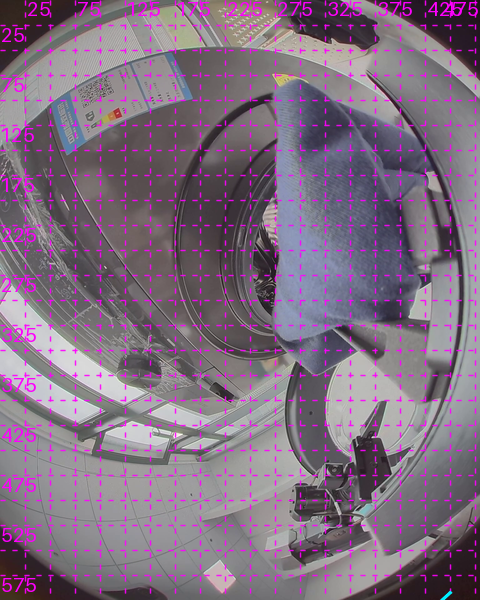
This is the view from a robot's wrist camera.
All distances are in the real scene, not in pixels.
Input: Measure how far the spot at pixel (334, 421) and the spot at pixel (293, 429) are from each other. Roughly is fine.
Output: Approx. 0.09 meters.
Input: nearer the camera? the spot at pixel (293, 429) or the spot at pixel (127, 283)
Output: The spot at pixel (127, 283).
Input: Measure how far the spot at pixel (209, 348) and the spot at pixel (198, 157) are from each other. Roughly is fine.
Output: Approx. 0.23 meters.
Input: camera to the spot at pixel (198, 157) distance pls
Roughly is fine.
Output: Approx. 0.11 meters.
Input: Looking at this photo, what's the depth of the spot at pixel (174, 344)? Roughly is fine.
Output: Approx. 0.19 meters.
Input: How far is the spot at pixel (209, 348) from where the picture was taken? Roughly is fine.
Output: Approx. 0.23 meters.
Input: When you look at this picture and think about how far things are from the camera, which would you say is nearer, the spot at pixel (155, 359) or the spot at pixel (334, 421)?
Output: The spot at pixel (155, 359).
